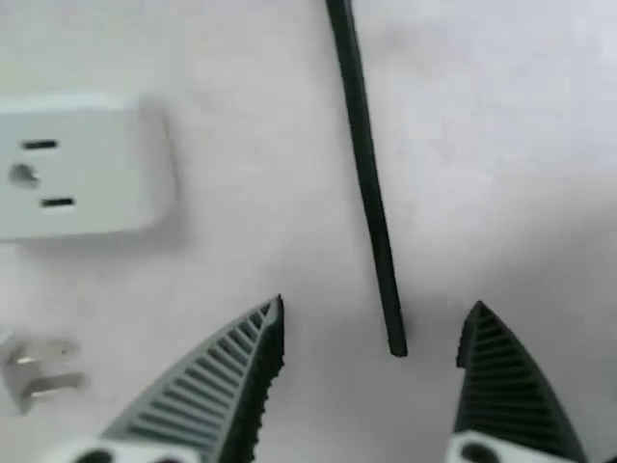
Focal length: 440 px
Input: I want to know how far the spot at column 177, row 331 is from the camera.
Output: Approximately 12.1 cm.
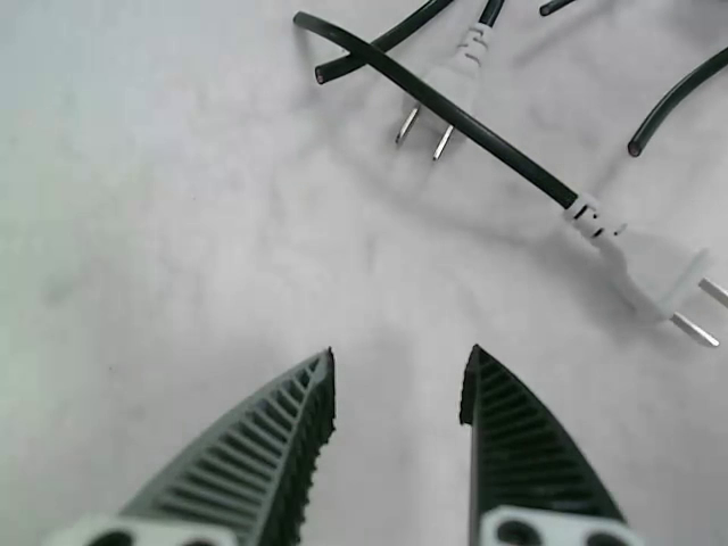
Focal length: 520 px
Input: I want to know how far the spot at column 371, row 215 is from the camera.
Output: Approximately 14.7 cm.
